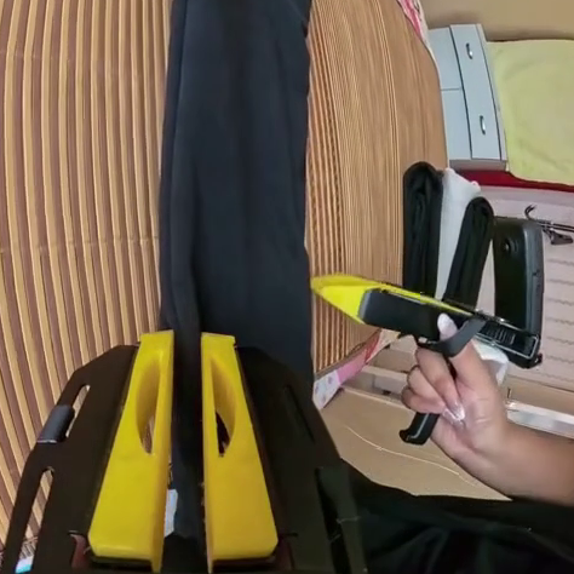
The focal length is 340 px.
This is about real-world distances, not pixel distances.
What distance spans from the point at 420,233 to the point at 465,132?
190.4 cm

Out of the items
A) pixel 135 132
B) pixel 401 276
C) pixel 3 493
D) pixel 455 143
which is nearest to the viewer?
pixel 3 493

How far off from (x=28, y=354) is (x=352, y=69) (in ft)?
1.984

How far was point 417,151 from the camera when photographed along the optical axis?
2.888 ft

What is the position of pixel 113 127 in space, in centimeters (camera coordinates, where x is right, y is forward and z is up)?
(-11.4, 20.9, 11.8)

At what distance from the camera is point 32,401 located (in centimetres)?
16.7

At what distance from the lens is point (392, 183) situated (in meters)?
0.681

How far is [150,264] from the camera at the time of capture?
0.794 feet

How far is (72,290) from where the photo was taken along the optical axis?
193 mm

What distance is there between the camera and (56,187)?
179 millimetres

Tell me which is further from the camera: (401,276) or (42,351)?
(401,276)

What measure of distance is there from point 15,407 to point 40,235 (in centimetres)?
11.3

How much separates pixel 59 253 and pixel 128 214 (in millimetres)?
60

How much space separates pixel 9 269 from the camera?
157 millimetres

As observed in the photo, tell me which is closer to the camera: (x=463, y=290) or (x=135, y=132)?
(x=135, y=132)

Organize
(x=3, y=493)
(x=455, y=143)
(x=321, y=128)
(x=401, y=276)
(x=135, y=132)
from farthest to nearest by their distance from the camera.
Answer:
(x=455, y=143) > (x=401, y=276) > (x=321, y=128) > (x=135, y=132) > (x=3, y=493)

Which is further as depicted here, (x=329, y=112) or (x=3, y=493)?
(x=329, y=112)

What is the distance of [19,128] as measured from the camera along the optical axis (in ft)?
0.505

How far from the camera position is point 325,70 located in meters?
0.443

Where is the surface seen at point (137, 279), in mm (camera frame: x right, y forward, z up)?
(-108, 234, 8)

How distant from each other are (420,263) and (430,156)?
0.445 metres

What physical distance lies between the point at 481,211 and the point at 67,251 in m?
0.890

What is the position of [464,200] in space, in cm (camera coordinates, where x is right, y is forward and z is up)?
(42.7, 77.5, 21.1)
